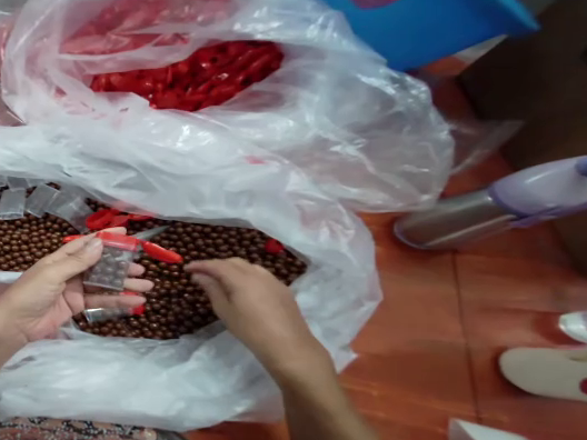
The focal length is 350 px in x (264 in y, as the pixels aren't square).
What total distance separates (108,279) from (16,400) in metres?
0.162

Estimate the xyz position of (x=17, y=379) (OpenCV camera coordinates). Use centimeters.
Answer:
(-20.2, 18.7, 23.5)

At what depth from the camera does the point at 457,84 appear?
882mm

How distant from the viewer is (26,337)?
208 millimetres

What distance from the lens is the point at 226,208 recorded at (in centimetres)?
37.4

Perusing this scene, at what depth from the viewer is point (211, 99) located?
601 mm

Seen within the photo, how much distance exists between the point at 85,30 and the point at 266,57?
10.18 inches

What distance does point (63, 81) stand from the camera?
38.6cm

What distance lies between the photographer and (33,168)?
32.4 centimetres

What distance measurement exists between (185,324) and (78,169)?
0.848 ft

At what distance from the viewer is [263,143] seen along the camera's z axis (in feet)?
1.614

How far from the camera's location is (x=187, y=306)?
406 millimetres

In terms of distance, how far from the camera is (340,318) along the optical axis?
0.422 meters

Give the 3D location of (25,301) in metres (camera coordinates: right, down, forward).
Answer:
(-0.161, 0.074, 0.202)

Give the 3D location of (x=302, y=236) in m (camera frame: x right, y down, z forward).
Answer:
(0.012, 0.020, 0.407)
